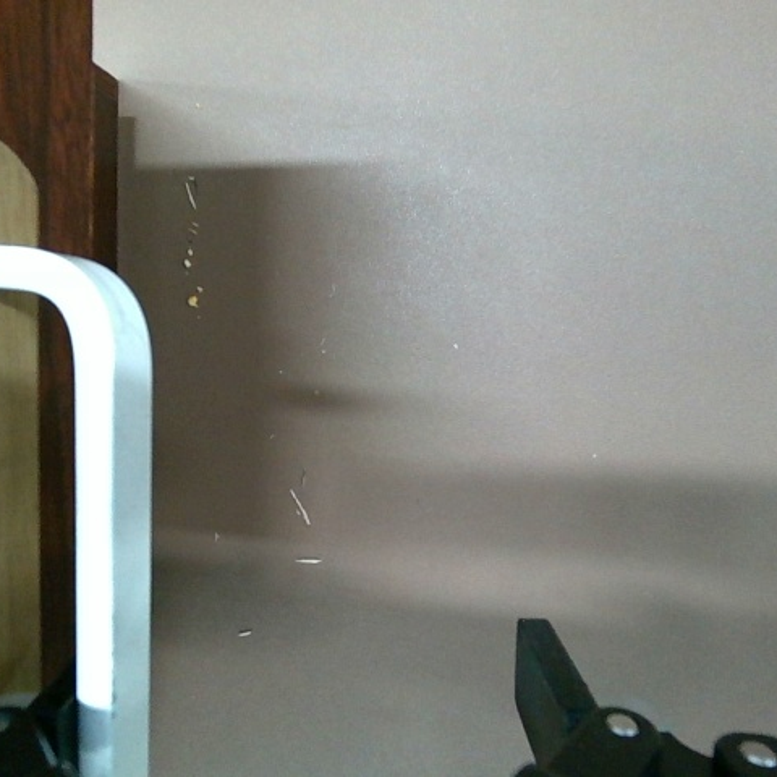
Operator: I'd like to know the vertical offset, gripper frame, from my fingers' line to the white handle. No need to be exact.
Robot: 82 millimetres up relative to the gripper axis.
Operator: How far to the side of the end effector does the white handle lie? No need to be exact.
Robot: Just about 35 millimetres left.
